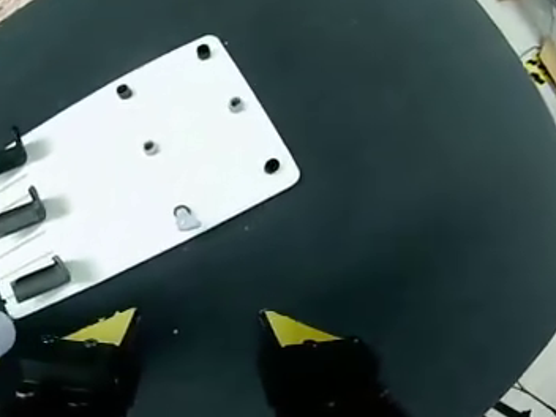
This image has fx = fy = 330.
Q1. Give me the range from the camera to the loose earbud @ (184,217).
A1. 23.1 centimeters.

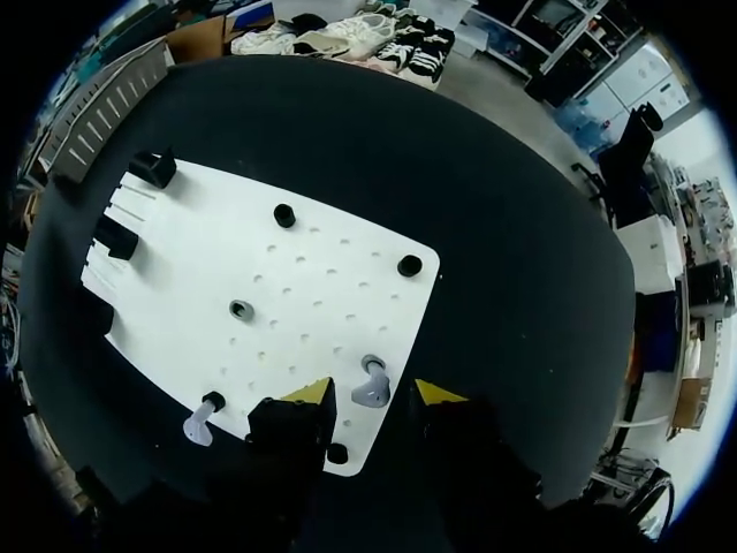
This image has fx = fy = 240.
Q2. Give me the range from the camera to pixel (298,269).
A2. 13.7 centimeters.

